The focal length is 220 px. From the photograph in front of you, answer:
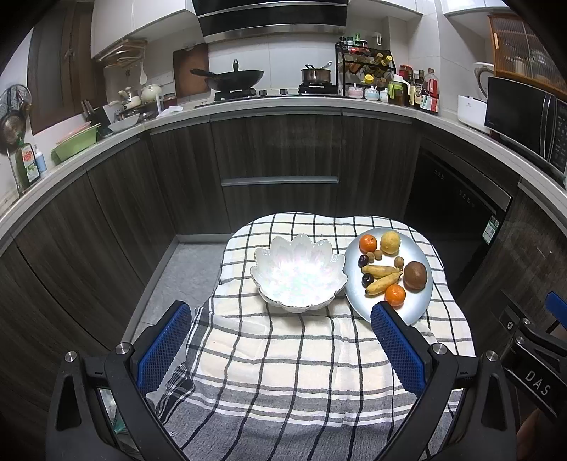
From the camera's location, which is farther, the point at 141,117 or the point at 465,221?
the point at 141,117

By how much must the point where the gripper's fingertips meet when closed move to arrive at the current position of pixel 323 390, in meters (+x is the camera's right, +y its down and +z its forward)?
(0.069, 0.206, 0.158)

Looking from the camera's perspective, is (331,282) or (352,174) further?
(352,174)

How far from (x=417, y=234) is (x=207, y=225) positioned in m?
1.088

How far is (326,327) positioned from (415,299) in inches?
8.33

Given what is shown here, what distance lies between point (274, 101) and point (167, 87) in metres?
1.011

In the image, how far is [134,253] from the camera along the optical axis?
0.879m

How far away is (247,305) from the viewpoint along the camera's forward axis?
17.04 inches

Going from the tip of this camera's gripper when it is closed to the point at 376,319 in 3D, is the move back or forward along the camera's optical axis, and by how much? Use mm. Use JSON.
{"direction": "back", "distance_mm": 29}

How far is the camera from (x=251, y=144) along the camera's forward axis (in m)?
0.928

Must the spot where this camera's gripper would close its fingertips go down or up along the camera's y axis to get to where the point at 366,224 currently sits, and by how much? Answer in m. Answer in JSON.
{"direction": "up", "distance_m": 0.086}

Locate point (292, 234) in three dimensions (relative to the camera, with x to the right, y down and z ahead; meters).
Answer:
(0.032, -0.020, 0.610)

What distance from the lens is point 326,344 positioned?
14.02 inches

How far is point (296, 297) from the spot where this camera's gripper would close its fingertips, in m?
0.320

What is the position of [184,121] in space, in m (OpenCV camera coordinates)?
(-0.457, -0.565, 0.841)

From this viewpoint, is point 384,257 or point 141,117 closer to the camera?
point 384,257

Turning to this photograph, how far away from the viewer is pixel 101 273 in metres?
0.645

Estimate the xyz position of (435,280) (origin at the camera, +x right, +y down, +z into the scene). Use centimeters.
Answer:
(38.7, 9.8, 44.0)

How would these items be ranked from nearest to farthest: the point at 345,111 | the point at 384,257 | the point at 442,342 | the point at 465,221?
the point at 442,342 < the point at 384,257 < the point at 465,221 < the point at 345,111

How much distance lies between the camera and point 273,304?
388 millimetres

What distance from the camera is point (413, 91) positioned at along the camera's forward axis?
2.693 ft

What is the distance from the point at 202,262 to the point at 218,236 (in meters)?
0.182

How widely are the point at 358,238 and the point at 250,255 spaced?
28.3 centimetres

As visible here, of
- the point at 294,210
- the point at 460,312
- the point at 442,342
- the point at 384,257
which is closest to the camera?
the point at 442,342

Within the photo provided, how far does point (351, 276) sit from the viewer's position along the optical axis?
18.27 inches

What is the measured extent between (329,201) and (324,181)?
0.120 meters

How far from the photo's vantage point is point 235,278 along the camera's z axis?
490mm
